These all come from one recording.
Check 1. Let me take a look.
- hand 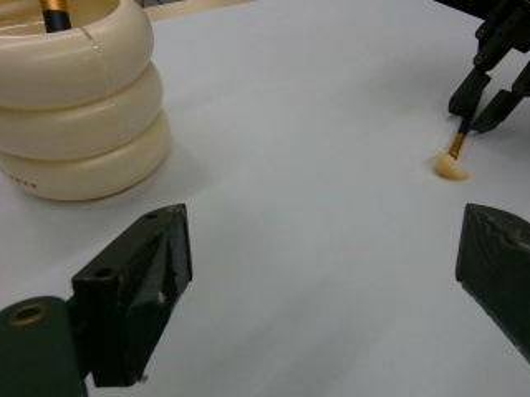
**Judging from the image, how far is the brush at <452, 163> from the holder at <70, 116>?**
9.9 inches

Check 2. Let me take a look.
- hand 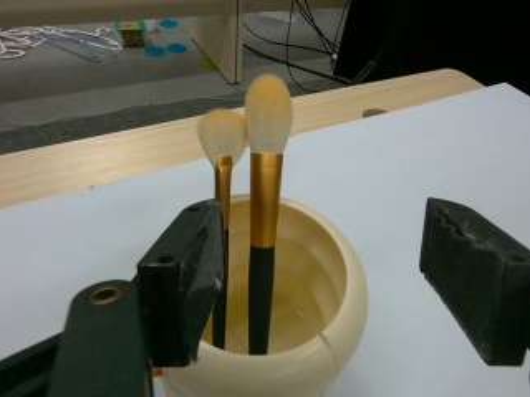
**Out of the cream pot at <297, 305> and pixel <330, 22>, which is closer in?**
The cream pot at <297, 305>

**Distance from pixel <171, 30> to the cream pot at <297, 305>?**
86.3 inches

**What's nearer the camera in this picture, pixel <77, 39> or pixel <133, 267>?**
Pixel <133, 267>

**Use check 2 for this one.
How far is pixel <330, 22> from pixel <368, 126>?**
68.8 inches

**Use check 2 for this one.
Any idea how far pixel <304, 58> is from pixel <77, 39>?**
46.6 inches

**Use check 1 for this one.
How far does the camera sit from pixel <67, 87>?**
6.8 inches

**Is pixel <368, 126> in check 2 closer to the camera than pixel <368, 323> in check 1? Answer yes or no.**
No

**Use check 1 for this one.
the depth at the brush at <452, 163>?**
10.4 inches

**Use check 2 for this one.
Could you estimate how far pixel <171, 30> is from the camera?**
82.1 inches

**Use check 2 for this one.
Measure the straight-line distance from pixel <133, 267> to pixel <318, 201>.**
6.4 inches

